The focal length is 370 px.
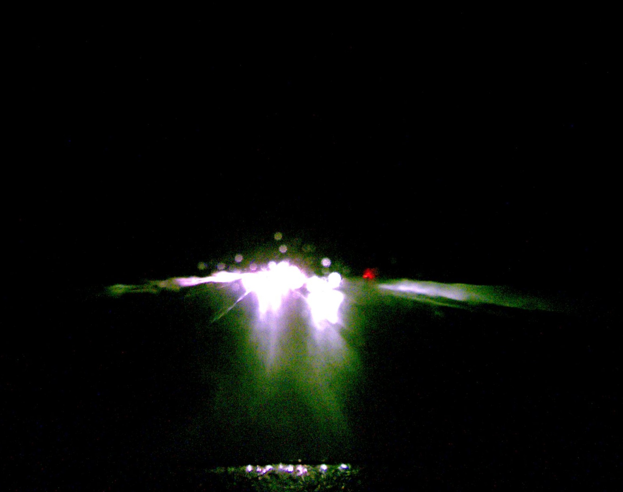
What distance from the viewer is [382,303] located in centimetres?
1743

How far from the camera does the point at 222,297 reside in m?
23.7

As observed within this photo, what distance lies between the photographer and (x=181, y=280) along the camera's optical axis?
35749mm

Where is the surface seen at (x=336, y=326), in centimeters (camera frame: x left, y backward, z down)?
(-74, -1081, 233)

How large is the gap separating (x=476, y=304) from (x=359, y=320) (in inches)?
180

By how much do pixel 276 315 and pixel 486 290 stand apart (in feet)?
23.4

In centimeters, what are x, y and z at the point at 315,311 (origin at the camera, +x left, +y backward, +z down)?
(-18, -1464, 259)

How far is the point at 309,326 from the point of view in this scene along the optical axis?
1079 centimetres

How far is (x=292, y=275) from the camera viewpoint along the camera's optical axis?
75.4 meters

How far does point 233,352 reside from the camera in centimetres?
736

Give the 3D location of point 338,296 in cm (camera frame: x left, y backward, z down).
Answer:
(-159, -2273, 303)

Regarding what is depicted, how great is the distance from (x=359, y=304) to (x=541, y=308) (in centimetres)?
793

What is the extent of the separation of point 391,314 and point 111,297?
50.8 feet

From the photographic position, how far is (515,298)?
11617mm

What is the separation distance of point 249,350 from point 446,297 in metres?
10.5

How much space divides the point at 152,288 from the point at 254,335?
67.3 ft

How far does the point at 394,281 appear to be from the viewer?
73.4 ft

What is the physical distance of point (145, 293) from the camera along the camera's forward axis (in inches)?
1011
